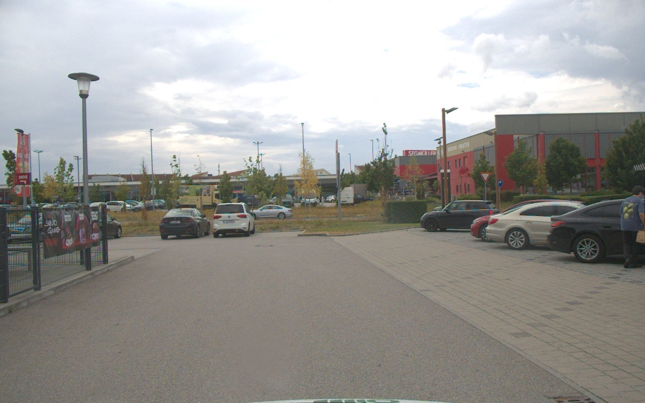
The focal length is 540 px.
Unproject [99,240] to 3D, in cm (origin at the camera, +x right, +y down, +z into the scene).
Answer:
(-488, 87, 1161)

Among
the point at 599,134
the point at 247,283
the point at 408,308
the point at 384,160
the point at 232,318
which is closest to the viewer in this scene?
the point at 232,318

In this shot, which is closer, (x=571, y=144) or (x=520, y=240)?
(x=520, y=240)

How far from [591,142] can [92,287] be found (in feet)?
258

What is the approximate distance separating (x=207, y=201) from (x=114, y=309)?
66.6 meters

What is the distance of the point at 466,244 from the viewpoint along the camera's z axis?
59.6ft

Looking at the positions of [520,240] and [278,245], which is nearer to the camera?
[520,240]

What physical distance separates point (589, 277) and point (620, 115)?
7646 centimetres

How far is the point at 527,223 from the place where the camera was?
16.3 metres

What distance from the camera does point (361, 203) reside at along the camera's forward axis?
237 ft

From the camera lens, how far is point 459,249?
16632 mm

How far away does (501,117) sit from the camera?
74.8 metres

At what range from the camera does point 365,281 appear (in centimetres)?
1050

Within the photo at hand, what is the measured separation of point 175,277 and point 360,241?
10.8m

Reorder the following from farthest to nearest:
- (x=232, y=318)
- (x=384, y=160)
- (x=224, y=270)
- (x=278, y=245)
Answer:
(x=384, y=160) > (x=278, y=245) > (x=224, y=270) > (x=232, y=318)

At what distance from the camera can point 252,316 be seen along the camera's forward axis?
722cm

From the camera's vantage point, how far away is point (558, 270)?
1154cm

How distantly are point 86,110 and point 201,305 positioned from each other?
6.30 meters

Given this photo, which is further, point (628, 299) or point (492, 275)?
point (492, 275)

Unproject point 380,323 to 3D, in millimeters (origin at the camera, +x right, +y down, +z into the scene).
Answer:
(657, 1496, 6776)

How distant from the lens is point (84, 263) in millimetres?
12306

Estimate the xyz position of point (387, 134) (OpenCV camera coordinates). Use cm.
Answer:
(389, -393, 3523)

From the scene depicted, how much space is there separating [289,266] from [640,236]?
7682 mm
